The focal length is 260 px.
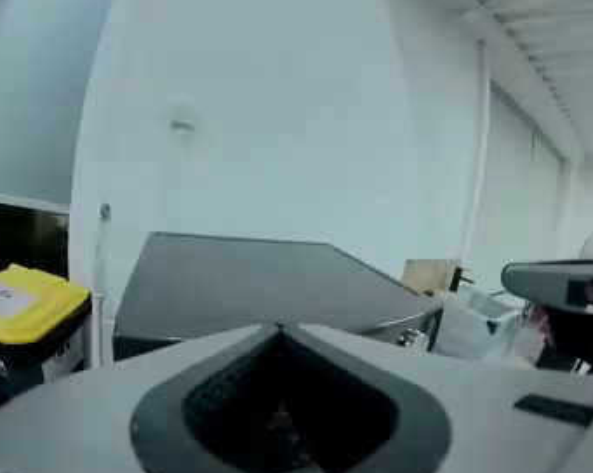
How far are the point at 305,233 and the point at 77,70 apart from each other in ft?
4.46

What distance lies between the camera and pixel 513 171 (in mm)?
2306

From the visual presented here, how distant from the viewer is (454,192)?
5.392ft

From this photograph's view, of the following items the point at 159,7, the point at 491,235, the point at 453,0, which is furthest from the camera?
the point at 491,235

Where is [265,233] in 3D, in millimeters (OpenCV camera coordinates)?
(-133, -9, 1112)

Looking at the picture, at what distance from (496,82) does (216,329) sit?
290.9 cm

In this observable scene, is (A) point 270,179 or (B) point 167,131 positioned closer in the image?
(B) point 167,131

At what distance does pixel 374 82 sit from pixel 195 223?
1090 mm

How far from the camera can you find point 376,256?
143.0 centimetres

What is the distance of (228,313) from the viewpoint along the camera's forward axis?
0.38 meters

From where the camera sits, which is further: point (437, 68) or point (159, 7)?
point (437, 68)

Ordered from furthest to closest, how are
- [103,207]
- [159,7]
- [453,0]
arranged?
[453,0], [159,7], [103,207]

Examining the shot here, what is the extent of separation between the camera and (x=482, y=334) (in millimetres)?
1293

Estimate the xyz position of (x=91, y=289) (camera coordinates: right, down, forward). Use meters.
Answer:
(-0.775, 0.232, 0.845)

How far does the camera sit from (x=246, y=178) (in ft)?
3.33

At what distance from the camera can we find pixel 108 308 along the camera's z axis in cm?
89.4

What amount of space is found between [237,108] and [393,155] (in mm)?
853

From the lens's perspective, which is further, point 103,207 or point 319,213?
point 319,213

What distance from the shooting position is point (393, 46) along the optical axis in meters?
1.15

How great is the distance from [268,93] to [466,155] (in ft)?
4.91

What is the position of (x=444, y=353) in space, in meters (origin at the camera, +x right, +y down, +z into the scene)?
(0.907, 0.745, 1.494)

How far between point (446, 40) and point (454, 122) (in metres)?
0.56

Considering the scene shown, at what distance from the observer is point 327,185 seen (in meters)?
1.18
